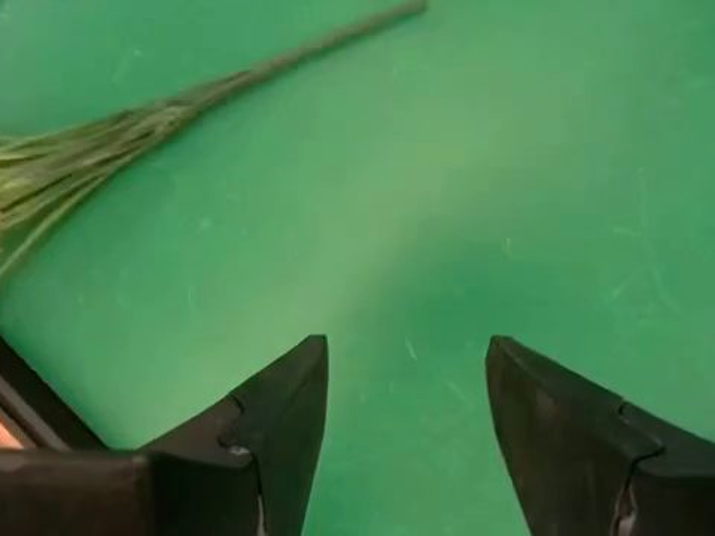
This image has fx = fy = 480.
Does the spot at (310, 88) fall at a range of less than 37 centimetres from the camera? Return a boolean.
true
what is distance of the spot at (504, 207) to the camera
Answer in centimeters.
The spot at (504, 207) lies at roughly 22.9 centimetres from the camera.
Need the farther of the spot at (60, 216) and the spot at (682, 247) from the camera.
In this photo, of the spot at (60, 216) and the spot at (682, 247), the more distant one is the spot at (60, 216).
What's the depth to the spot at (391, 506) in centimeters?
The depth at the spot at (391, 506) is 24.0 centimetres.
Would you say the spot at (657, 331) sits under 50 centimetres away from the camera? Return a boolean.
true
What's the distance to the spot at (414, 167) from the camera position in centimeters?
Seen from the camera, the spot at (414, 167) lies at a depth of 23.4 centimetres.
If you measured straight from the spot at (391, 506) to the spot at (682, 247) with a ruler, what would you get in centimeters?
The spot at (682, 247) lies at a distance from the spot at (391, 506) of about 18.5 centimetres.
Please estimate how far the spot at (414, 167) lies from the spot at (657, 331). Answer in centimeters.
The direct distance between the spot at (414, 167) and the spot at (657, 331) works out to 13.5 centimetres.
